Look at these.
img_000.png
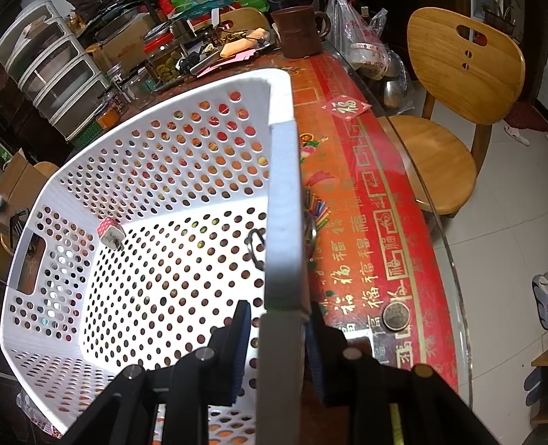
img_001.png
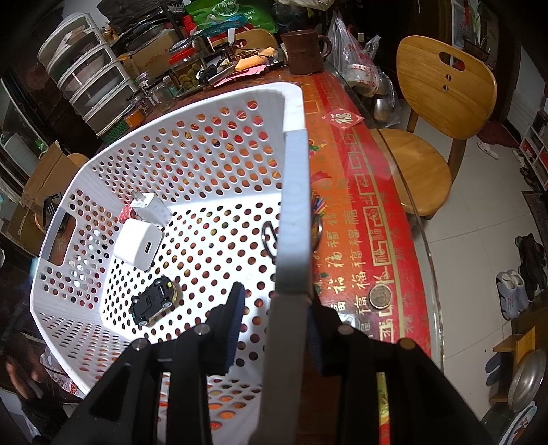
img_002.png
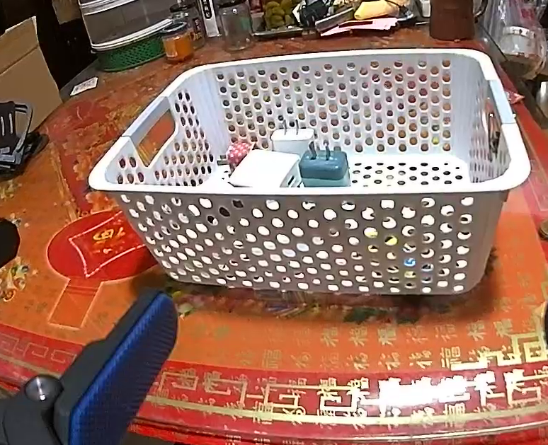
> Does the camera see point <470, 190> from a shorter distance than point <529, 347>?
Yes
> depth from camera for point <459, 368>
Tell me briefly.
273 millimetres or so.
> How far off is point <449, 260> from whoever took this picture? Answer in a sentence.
I'd say 273 millimetres.
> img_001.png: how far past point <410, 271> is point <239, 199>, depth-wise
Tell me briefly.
67 millimetres more distance.
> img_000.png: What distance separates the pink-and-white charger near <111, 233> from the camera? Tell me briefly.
Roughly 242 millimetres.
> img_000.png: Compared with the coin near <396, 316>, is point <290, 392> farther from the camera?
No
